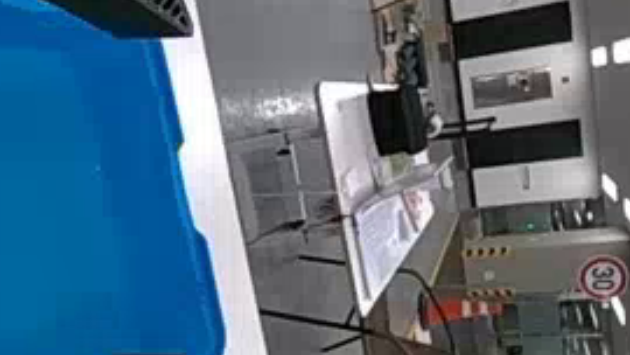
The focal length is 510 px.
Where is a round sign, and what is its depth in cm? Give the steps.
Pixel: (603, 274)
Endpoints: (579, 277), (628, 277)
Apparent size = 628 − 579 = 49 px
Physical size ≈ 45.0 cm
Distance = focal length × physical size / apparent size = 510 × 45.0 / 49 = 468.4 cm
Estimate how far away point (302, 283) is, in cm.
259.0
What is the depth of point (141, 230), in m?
0.456
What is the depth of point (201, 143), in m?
0.604
